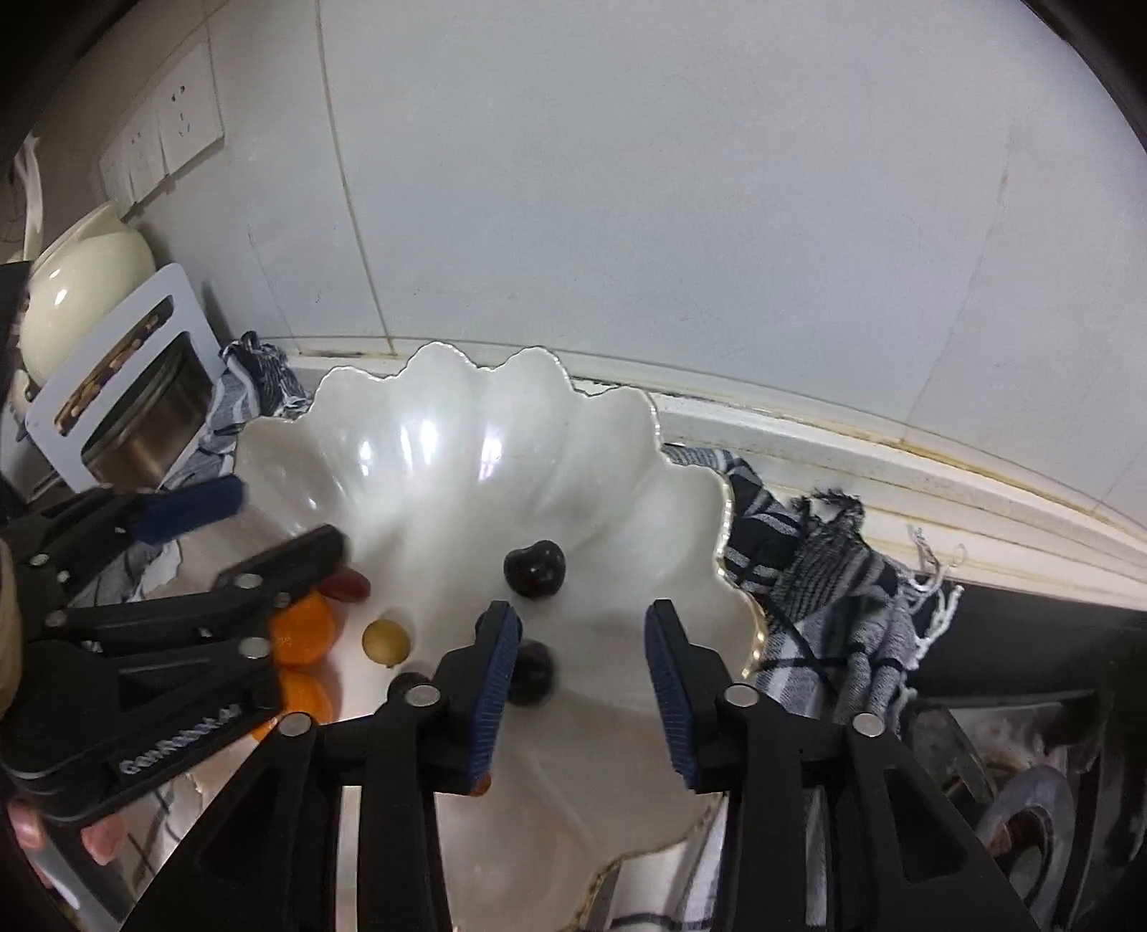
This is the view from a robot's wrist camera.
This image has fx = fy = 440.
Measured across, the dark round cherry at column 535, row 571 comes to 3cm.
